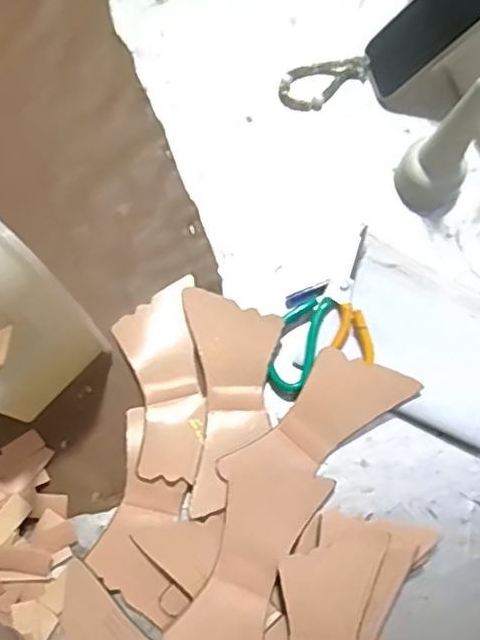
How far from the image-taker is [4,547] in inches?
20.36

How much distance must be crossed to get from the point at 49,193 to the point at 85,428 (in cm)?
26.2

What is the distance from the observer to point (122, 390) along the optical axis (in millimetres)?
589

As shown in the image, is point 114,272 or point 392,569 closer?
point 392,569

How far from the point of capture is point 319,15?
75.4cm

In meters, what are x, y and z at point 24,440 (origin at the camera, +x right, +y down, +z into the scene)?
(-0.214, 0.120, 0.564)

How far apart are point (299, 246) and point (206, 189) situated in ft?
0.40

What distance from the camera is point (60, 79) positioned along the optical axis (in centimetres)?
71.1

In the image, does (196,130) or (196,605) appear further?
(196,130)

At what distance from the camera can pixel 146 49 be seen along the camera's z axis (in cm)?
72.7

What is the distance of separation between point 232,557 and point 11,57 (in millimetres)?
618

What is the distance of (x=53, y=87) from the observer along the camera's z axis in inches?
27.75

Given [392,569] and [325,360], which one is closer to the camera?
[392,569]

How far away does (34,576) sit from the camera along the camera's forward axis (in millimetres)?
520

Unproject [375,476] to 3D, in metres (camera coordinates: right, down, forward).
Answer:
(0.133, 0.156, 0.578)

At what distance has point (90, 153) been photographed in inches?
26.58

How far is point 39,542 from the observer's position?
523 mm

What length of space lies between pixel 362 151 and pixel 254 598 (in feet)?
1.60

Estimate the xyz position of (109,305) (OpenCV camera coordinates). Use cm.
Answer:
(-13.7, -1.3, 61.6)

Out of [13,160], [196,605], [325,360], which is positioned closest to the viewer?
[196,605]

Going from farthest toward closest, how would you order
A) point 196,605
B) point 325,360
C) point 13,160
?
point 13,160 → point 325,360 → point 196,605

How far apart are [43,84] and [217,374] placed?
398 mm

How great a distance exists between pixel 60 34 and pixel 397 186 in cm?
43.0
